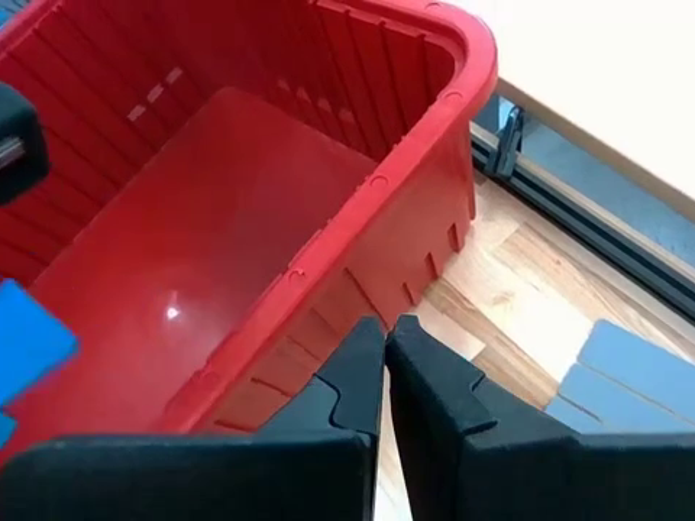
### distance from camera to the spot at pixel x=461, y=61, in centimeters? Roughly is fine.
About 27 cm.

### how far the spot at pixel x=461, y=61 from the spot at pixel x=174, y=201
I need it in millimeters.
About 361 mm.

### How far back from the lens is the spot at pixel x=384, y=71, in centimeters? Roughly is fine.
About 34 cm.

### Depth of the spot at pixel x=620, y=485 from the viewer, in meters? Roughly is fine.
About 0.04 m.

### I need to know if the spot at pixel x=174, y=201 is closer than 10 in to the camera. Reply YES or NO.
NO.

